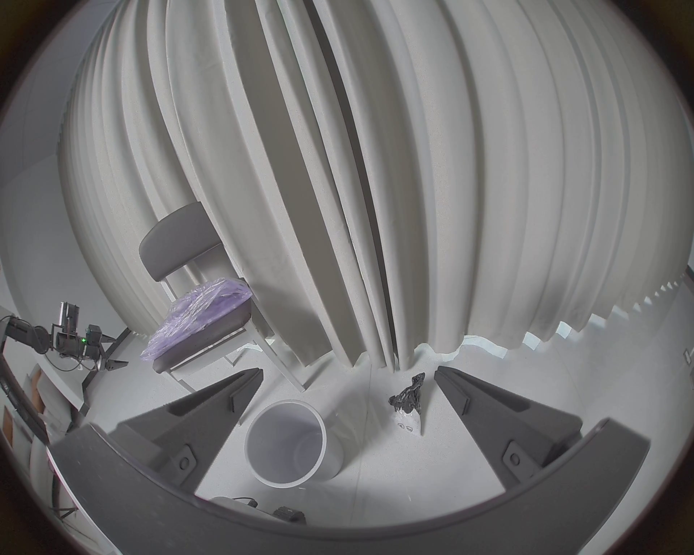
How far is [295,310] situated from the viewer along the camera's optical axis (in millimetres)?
667

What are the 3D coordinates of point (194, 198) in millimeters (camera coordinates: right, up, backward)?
(-645, 336, -612)

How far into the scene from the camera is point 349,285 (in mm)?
496

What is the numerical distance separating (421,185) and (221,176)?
52.4 cm

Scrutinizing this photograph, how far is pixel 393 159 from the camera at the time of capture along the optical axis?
339 mm

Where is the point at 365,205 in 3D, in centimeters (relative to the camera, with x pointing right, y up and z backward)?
(4.1, 16.0, -39.2)

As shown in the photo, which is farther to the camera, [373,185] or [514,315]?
[514,315]

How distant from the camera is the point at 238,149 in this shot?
0.401m

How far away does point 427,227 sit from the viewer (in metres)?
0.460

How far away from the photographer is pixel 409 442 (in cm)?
44.4

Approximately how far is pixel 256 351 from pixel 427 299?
93.1 cm

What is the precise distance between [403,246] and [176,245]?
2.729 feet

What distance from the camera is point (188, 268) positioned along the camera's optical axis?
73.5 cm

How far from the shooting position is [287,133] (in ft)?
1.136

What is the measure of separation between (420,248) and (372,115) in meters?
0.350

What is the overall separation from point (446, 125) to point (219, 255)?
0.925 meters

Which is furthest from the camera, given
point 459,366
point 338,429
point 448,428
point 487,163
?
point 459,366

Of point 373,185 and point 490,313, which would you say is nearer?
point 373,185

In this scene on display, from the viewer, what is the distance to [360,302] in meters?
0.518

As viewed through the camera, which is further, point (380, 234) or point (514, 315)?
point (514, 315)

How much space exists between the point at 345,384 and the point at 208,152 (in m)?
0.901

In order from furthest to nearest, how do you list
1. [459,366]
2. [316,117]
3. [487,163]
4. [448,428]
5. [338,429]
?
[459,366]
[338,429]
[448,428]
[487,163]
[316,117]

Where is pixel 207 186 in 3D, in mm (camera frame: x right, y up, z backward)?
(-375, 245, -395)
